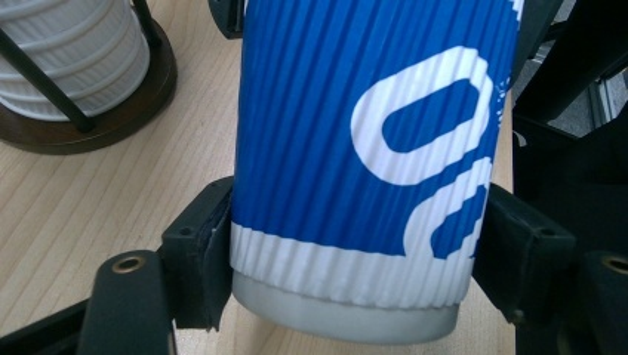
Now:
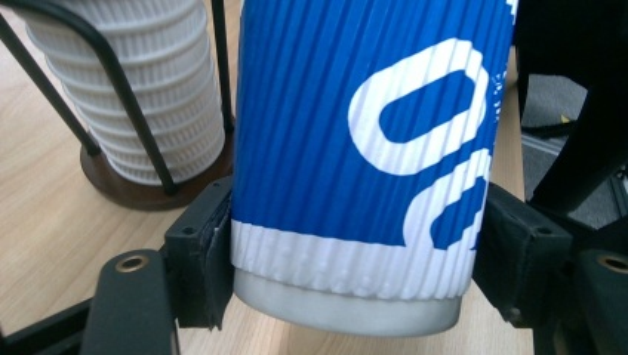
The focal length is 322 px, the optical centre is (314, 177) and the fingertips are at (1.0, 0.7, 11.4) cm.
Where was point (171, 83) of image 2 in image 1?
out of view
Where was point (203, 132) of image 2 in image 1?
[115, 45]
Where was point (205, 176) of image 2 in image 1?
[129, 105]
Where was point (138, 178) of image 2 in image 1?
[37, 113]
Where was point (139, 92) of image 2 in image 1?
out of view
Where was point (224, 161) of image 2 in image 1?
[152, 85]
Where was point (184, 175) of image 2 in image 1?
[99, 105]
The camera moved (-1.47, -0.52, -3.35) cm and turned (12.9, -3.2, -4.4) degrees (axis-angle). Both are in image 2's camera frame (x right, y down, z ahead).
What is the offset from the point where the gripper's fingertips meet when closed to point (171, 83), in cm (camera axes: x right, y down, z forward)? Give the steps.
Match in image 1: out of view, so can't triangulate
Depth ≈ 15.5 cm
Right of the camera = (x − centre x) × depth / focal length = (171 − 314) × 15.5 / 322 = -6.9 cm
Down from the camera = (y − centre y) × depth / focal length = (83 − 177) × 15.5 / 322 = -4.5 cm
Offset = (right, down, depth) − fingertips = (-6.9, -4.5, 15.5) − (1.0, 0.7, 11.4) = (-7.9, -5.2, 4.1) cm
Is that point where the fingertips would close? no
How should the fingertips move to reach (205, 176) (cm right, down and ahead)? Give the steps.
Match in image 1: (129, 105)
Lens distortion: small
With the camera's turn undone = (129, 105) rotated by (-12.9, 3.2, 4.4) degrees = (160, 167)
Shift in x = 160 − 205 = -45 px
Pixels from centre = 160 − 314 = -154 px
Depth = (focal length × move right − pixels from centre × move ahead) / shift = (322 × (-1.47) − (-154) × (-3.35)) / (-45) = (-473.34 − 515.9) / (-45) = -989.24 / (-45) = 22.0 cm
Right of the camera = (x − centre x) × depth / focal length = (205 − 314) × 22.0 / 322 = -7.4 cm
Down from the camera = (y − centre y) × depth / focal length = (176 − 177) × 22.0 / 322 = -0.1 cm
Offset = (right, down, depth) − fingertips = (-7.4, -0.1, 22.0) − (1.0, 0.7, 11.4) = (-8.4, -0.8, 10.6) cm
Is that point where the fingertips would close? no
